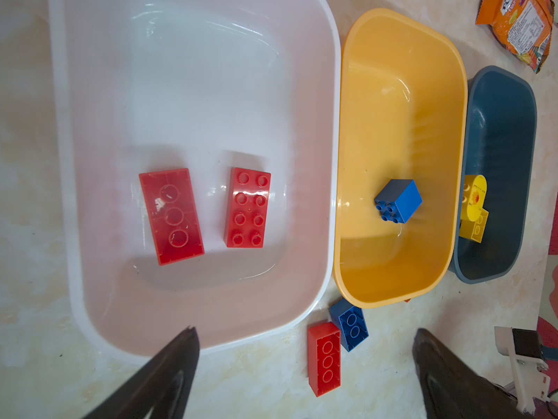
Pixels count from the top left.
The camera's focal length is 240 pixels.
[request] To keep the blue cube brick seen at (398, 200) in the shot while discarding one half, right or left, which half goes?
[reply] left
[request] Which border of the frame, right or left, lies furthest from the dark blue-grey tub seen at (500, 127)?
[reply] left
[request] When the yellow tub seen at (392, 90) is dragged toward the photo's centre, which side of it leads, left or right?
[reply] left
